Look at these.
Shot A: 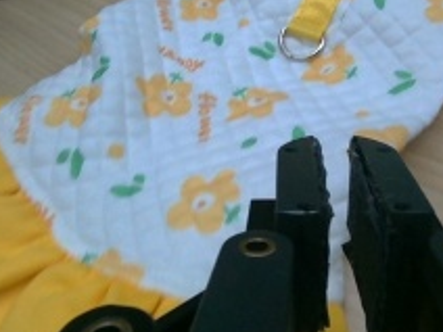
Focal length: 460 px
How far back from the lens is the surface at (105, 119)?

22.4 cm

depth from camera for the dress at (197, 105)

22.0 cm

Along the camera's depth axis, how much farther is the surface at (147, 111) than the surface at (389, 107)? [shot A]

3.2 cm

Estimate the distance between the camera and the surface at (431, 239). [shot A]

6.9 cm

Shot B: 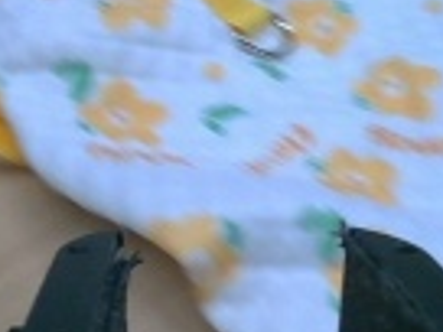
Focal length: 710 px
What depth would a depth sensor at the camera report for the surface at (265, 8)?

27.3 cm

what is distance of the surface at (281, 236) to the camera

19.9 cm

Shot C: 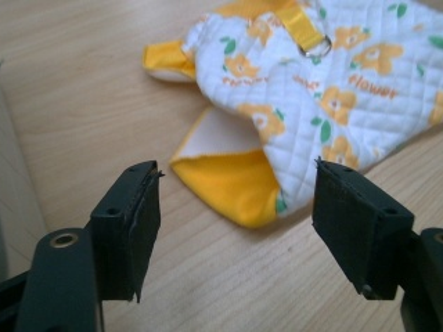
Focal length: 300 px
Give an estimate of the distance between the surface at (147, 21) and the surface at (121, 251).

28.3 cm

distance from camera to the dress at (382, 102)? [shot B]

24.7 cm

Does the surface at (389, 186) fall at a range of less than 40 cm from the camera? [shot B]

yes

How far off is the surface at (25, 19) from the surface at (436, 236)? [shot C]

37.8 cm

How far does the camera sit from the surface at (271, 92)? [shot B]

24.6 cm

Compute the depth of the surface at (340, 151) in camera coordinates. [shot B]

22.9 cm

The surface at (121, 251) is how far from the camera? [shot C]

6.9 cm

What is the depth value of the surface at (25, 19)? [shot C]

29.8 cm

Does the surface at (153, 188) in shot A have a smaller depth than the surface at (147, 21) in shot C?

yes

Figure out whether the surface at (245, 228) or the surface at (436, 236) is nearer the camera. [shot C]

the surface at (436, 236)

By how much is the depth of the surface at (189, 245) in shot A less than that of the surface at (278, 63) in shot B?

8.8 cm

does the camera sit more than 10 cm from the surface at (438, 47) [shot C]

yes

